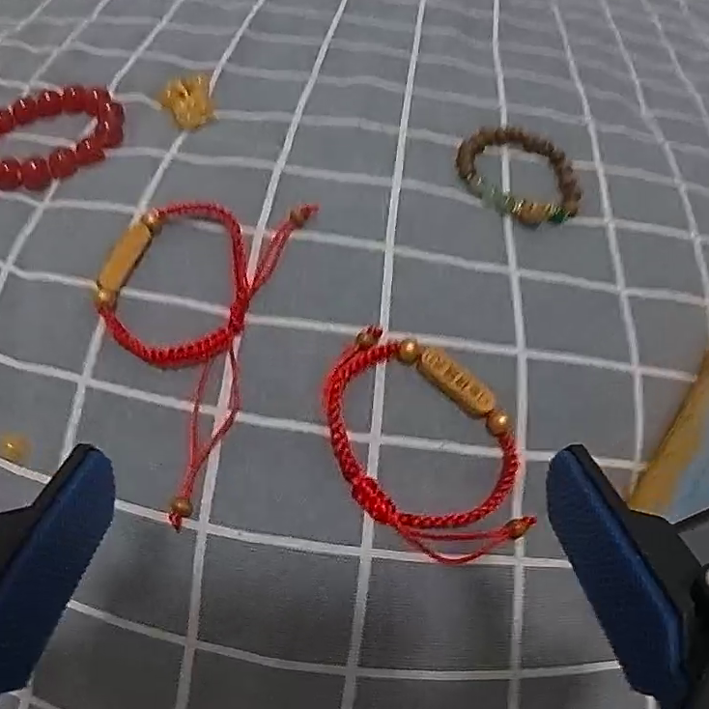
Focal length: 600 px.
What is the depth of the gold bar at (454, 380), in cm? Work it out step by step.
True span ≈ 3.0 cm
Endpoints: (422, 351), (489, 411)
Span in pixels = √((489 − 422)² + (411 − 351)²) = 90 px
Depth = focal length × true span / span in pixels = 600 × 3.0 / 90 = 20.0 cm
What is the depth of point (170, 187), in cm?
23.5
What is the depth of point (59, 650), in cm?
14.1
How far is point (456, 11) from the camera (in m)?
0.35
